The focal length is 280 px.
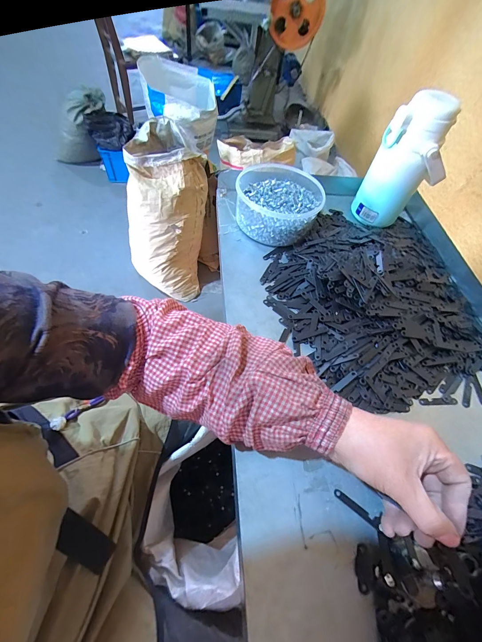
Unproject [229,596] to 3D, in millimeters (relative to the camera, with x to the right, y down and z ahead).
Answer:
(-16, 395, 397)

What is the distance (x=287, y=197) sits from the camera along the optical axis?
0.486 m

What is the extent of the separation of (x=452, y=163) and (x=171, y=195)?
53.62 inches

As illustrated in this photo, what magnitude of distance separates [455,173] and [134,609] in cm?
185.0

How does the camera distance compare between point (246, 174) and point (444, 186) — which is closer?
point (246, 174)

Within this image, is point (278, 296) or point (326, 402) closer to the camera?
point (326, 402)

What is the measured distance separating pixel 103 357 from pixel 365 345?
0.309m

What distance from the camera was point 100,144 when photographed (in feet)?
5.711

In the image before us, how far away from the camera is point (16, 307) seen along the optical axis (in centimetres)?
20.0

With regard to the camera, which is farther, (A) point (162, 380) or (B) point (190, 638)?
(B) point (190, 638)

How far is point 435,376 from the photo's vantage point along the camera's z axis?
1.210 feet

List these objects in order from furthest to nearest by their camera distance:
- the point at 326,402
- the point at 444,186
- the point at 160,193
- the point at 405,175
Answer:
the point at 444,186 > the point at 160,193 > the point at 405,175 > the point at 326,402

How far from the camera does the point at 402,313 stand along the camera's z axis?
1.275ft

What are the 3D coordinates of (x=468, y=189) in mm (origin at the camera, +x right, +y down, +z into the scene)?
(1029, -596, 1253)

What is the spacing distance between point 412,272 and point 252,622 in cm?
45.8

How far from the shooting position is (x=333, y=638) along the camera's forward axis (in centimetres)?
22.5

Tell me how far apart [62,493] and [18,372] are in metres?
0.131

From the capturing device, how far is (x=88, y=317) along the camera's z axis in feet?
0.784

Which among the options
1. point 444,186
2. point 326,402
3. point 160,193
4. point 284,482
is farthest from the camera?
point 444,186

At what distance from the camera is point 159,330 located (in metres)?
0.276

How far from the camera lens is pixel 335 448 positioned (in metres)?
0.241

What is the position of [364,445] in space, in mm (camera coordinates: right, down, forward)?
(102, 103, 230)

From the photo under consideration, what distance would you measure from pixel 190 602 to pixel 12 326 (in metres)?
0.460
